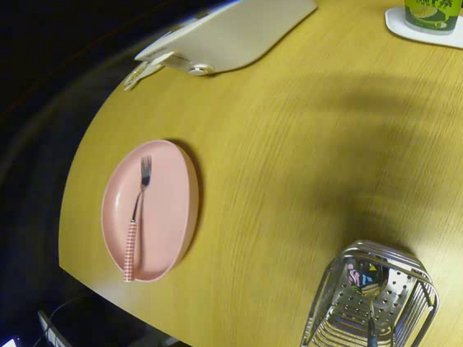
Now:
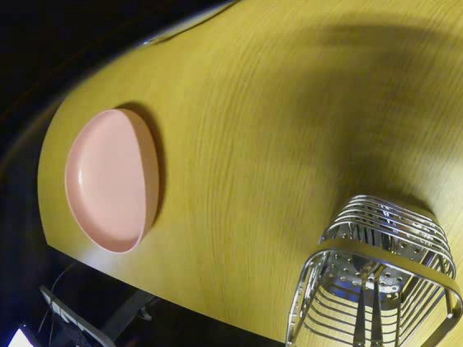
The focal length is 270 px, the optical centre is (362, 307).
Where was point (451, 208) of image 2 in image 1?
[429, 251]
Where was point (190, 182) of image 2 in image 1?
[222, 227]
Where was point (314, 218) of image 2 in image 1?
[322, 265]
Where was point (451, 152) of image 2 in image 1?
[426, 208]
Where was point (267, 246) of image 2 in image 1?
[281, 288]
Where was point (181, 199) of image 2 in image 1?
[211, 240]
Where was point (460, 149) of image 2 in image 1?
[432, 206]
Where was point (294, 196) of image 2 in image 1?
[308, 245]
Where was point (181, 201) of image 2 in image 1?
[210, 243]
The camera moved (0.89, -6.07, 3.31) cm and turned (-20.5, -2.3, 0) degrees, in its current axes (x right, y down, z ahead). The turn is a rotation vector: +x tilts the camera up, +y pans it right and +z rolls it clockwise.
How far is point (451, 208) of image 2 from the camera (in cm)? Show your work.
In image 1: (429, 251)
Lens distortion: too large to triangulate
Depth ≈ 17.8 cm
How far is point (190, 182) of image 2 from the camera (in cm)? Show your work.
In image 1: (222, 227)
Lens distortion: too large to triangulate
Depth ≈ 18.6 cm
